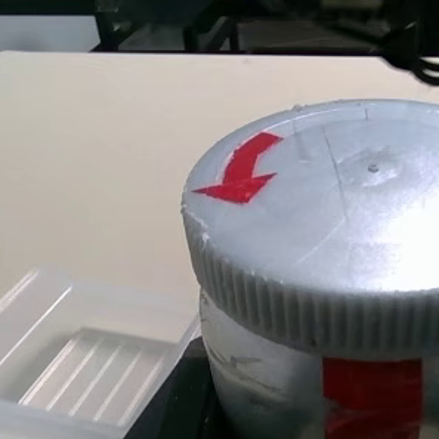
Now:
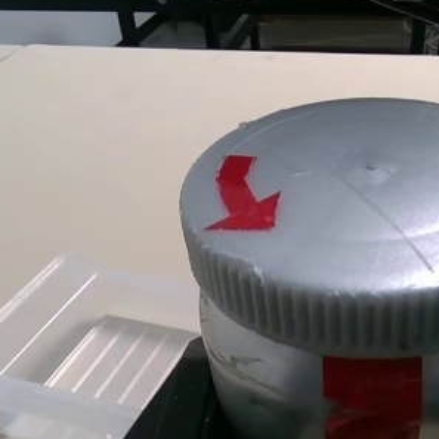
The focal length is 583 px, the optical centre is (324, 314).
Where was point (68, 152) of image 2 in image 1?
[43, 162]
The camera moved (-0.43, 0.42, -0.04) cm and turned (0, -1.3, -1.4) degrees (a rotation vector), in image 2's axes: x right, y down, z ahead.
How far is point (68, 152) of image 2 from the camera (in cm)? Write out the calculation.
Same point in image 1: (43, 162)
Lens distortion: too large to triangulate
Depth ≈ 48.8 cm
